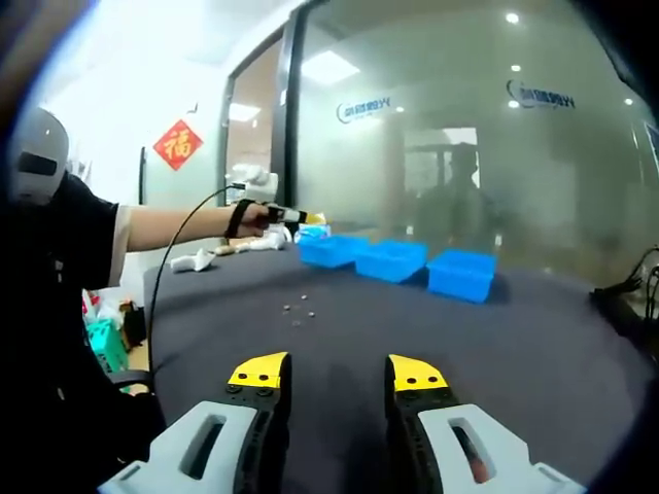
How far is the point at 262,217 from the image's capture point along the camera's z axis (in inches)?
16.79

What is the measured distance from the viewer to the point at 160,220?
0.29 metres

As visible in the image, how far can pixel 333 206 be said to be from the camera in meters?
0.87

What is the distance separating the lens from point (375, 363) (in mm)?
198

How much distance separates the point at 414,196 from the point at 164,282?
2.464ft

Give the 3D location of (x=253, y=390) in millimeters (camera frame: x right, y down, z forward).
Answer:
(-33, 53, 68)

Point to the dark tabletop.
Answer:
(535, 350)

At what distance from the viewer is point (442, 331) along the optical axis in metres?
0.24

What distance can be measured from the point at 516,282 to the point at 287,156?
1.02 metres

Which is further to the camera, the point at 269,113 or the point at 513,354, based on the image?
the point at 269,113

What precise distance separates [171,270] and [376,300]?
581 millimetres

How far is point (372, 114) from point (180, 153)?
1.55m

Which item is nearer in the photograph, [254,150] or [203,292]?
[203,292]

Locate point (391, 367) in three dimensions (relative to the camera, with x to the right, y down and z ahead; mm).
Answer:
(25, 55, 94)

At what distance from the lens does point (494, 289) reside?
351mm

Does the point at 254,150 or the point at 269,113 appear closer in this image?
the point at 269,113

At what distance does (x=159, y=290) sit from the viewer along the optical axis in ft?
1.16

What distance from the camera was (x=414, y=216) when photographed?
0.66 meters

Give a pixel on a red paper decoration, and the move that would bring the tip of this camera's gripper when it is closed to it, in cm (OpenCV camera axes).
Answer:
[177, 144], offset (-131.6, -94.2, 110.5)
